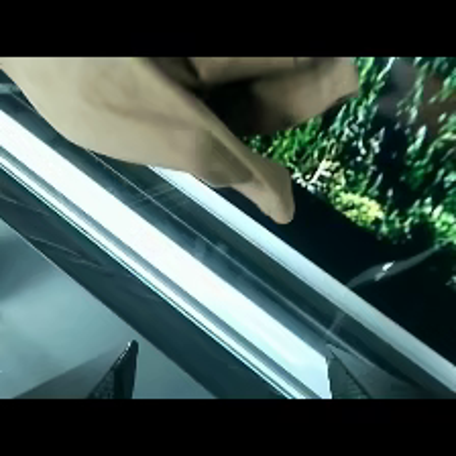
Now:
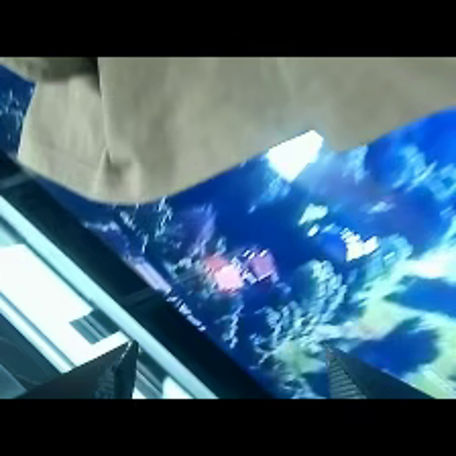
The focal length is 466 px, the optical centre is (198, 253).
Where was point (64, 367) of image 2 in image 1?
[90, 229]
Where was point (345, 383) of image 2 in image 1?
on the gripper
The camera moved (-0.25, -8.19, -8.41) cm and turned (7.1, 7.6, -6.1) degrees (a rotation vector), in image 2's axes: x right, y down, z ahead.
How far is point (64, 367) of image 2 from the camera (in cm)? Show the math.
Match in image 1: (90, 229)
Lens distortion: small
Without the rotation = (90, 229) rotated by (-7.1, -7.6, 6.1) degrees = (23, 272)
Parallax in y = 272 - 367 = -95 px
Pixels from centre = 272 - 253 = 19 px
Depth = (focal length * move down - pixels from centre * move ahead) / parallax = (466 * (-8.19) - 19 * (-8.41)) / (-95) = (-3816.54 - (-159.79)) / (-95) = -3656.75 / (-95) = 38.5 cm
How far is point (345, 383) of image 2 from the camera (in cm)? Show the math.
Match in image 1: it moves with the camera, so can't triangulate
Depth by eye: about 16.6 cm
